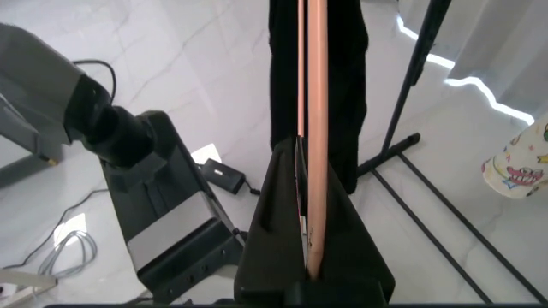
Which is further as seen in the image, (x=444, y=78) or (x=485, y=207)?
(x=444, y=78)

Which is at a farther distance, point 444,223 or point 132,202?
point 444,223

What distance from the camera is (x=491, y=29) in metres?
1.103

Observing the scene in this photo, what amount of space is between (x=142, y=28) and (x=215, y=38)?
0.591 m

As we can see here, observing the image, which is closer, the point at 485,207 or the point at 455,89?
the point at 485,207

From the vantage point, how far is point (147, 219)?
42.5 centimetres

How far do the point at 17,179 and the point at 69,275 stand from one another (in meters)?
0.700

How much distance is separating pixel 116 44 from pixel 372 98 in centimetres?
170.3

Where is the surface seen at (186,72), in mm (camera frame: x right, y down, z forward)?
(-512, -470, 1616)

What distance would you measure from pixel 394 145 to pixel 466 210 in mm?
364

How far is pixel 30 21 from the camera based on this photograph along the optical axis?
2.184 metres

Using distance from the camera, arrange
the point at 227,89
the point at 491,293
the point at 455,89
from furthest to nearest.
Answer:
the point at 227,89 → the point at 455,89 → the point at 491,293

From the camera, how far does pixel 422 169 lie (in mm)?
1139

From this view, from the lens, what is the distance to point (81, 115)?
351 mm

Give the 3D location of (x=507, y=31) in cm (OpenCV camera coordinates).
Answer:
(90.9, -47.1, 106.3)

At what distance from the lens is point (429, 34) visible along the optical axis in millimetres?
685

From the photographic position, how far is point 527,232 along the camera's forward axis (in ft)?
3.150

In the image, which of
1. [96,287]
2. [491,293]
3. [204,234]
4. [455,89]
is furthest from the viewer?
[455,89]

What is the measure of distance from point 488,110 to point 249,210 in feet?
3.662

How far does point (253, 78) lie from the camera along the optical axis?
59.66 inches

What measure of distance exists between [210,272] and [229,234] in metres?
0.059

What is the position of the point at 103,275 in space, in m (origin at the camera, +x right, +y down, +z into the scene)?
(-0.687, 0.499, 1.093)

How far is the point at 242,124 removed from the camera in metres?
1.380
